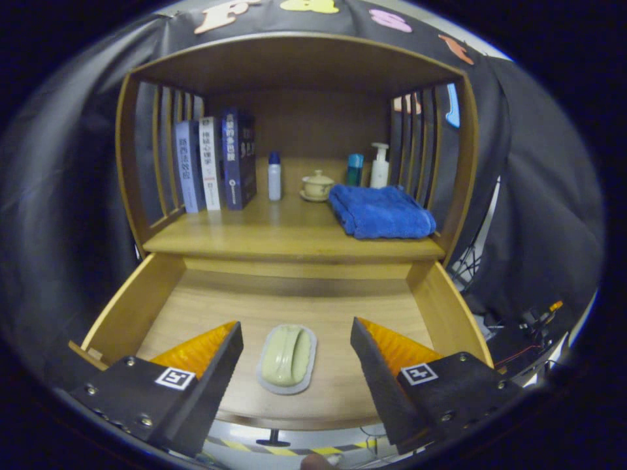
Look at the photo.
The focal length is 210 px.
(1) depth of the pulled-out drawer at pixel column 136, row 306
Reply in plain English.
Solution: I'd estimate 23.1 cm.
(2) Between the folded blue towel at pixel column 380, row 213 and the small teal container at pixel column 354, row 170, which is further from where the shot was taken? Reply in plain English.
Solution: It's the small teal container.
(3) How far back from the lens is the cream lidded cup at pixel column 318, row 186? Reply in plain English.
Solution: Looks like 50.6 cm.
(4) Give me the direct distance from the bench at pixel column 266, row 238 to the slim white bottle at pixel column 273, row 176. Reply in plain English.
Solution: Roughly 23.1 cm in a straight line.
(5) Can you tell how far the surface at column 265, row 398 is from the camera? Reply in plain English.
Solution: About 18.7 cm from the camera.
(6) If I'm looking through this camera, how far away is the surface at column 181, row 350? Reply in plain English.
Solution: The surface at column 181, row 350 sits about 8.2 cm away.
